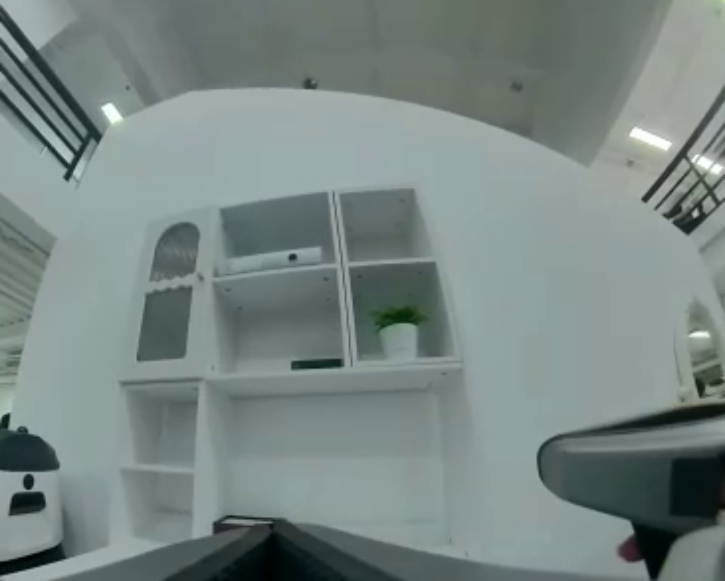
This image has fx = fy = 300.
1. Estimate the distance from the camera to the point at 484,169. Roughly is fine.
1455 millimetres.
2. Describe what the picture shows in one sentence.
A wide-angle view of a white room shows a white cabinet with open shelves holding a potted green plant and a few other items, with dark gripper parts in the foreground.
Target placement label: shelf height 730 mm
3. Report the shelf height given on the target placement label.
The shelf height on the label is 730 mm.
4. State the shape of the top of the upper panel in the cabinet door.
The top of the panel is a rounded arch.
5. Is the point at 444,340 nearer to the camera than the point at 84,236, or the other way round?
The point at 444,340.
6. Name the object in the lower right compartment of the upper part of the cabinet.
A potted green plant
